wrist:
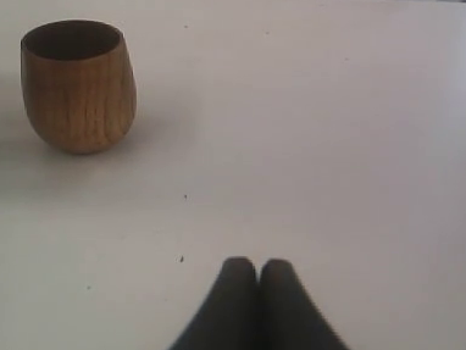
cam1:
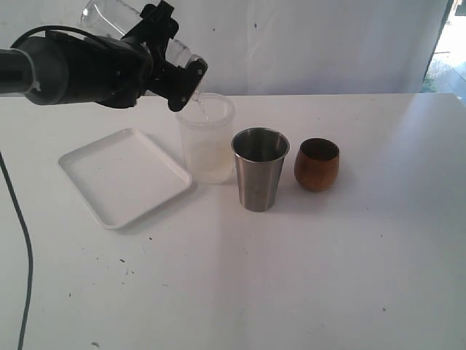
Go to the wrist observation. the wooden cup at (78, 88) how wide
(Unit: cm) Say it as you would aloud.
eight centimetres

